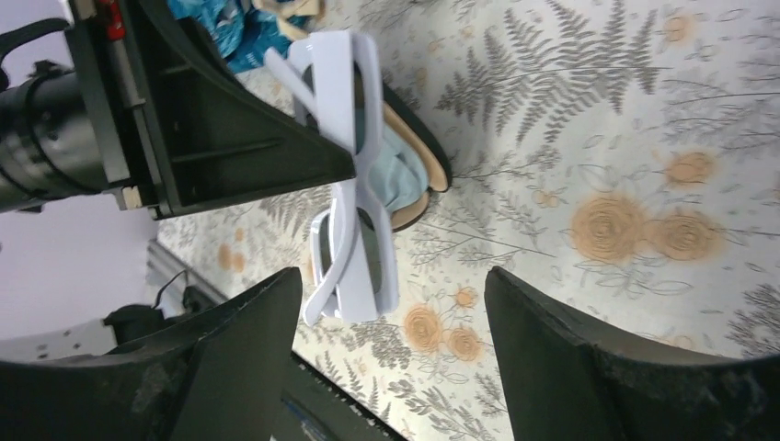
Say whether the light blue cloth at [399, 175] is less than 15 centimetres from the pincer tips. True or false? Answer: False.
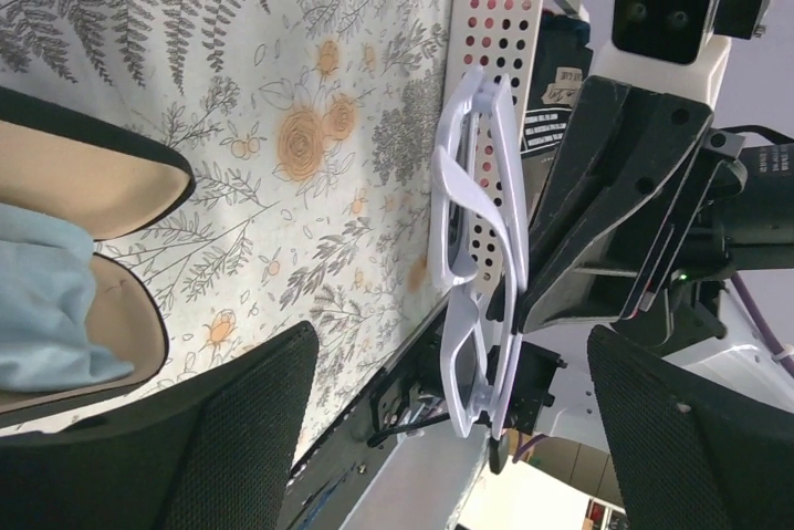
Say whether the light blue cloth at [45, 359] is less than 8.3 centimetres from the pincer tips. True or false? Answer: False.
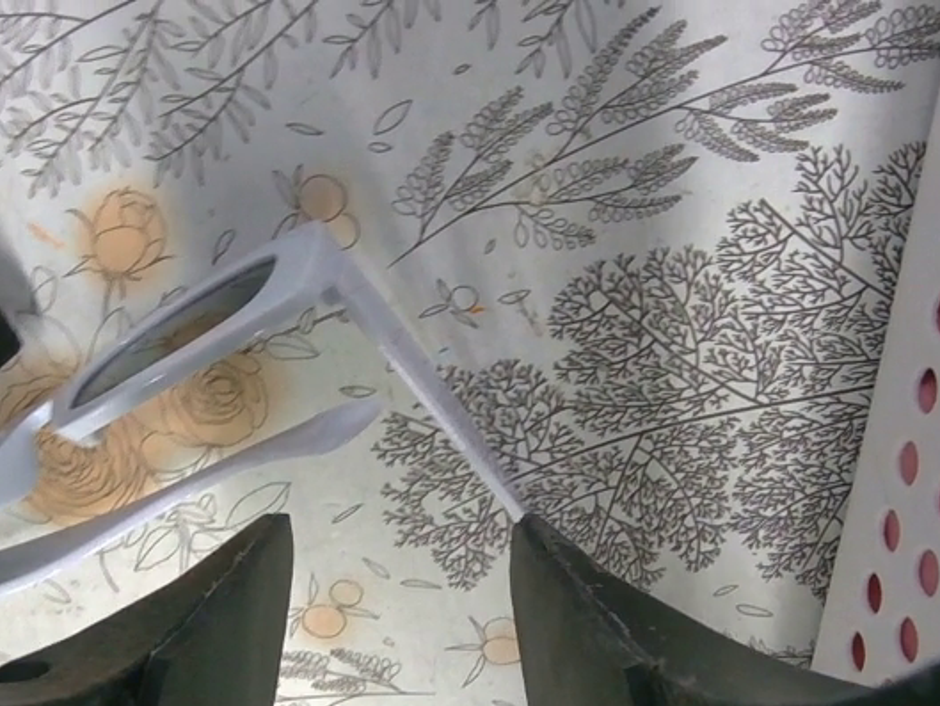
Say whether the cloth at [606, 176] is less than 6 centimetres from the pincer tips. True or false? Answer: False.
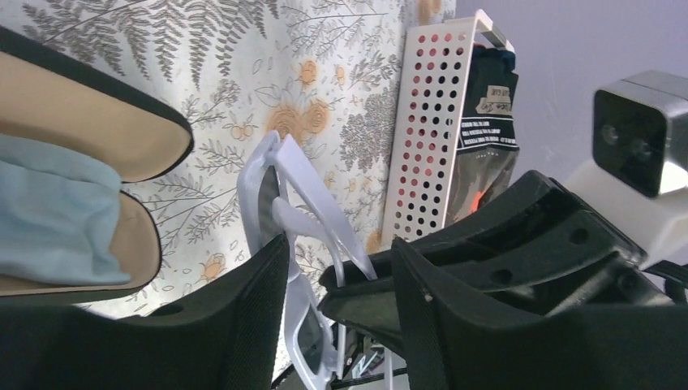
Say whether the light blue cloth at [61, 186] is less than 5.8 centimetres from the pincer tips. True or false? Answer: False.
